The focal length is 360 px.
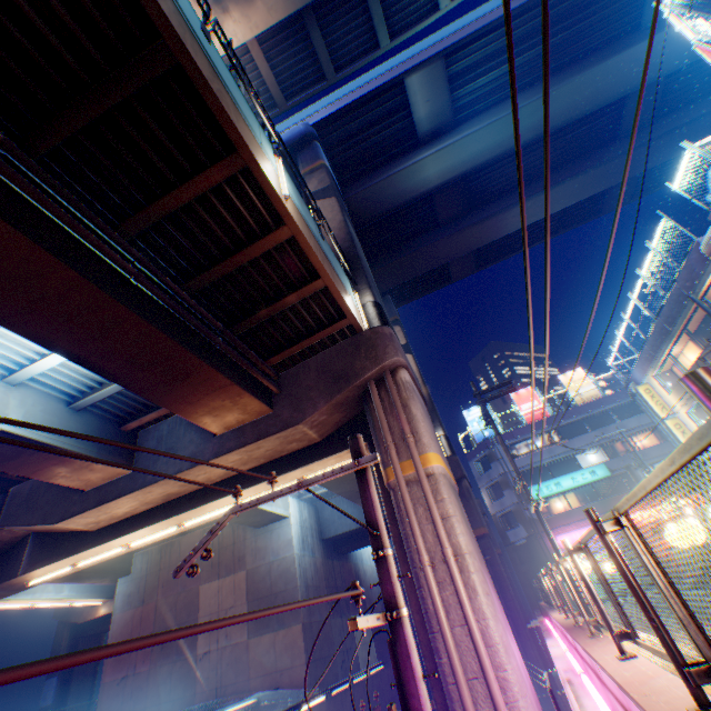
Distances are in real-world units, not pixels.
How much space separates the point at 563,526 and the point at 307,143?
125ft

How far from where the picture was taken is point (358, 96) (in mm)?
20750

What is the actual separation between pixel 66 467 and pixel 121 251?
774 centimetres

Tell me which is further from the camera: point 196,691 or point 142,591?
point 142,591

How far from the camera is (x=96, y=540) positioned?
1282 centimetres

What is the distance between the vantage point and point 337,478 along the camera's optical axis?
16.8 meters

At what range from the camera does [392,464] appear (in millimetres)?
8992

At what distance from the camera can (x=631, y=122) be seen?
25.1 m

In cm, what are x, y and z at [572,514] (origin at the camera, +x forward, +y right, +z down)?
(3344, 2043, 1499)

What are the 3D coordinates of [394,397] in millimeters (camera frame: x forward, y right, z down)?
(9945, 1103, 1165)

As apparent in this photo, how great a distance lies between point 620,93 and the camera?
2217 centimetres

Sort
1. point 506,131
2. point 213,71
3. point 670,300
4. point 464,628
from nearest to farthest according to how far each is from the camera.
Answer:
1. point 213,71
2. point 464,628
3. point 670,300
4. point 506,131

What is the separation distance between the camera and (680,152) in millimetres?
26469

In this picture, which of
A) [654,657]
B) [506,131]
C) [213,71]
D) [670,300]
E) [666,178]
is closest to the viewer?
[213,71]

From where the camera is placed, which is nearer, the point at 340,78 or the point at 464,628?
the point at 464,628

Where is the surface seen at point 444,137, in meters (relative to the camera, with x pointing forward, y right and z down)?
(22.84, 5.75, -14.03)

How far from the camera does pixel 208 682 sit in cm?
1712

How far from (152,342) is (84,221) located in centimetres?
261

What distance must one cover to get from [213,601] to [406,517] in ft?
54.2

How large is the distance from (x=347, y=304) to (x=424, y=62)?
1828cm

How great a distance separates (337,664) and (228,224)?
2150 cm

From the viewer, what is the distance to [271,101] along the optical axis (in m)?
19.1

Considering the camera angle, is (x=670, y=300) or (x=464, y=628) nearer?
(x=464, y=628)
